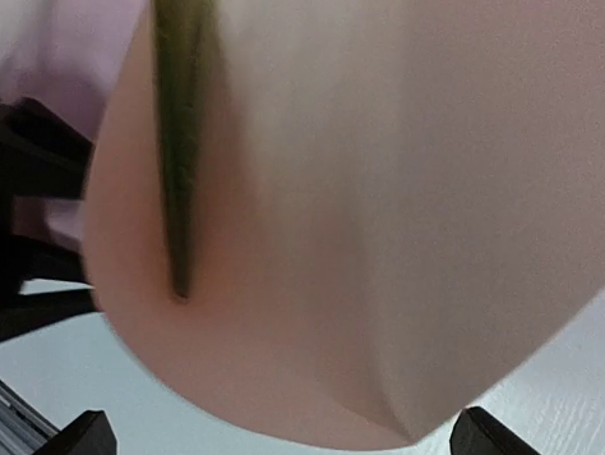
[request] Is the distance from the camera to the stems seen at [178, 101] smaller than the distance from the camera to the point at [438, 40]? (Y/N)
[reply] N
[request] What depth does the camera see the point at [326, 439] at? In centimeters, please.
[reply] about 17.0 cm
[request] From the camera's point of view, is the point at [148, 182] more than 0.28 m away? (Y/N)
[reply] N
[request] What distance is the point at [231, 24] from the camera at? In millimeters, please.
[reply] about 177 mm
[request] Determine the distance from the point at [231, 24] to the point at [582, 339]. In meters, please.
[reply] about 0.188 m
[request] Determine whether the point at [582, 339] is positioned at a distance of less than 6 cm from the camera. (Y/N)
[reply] N
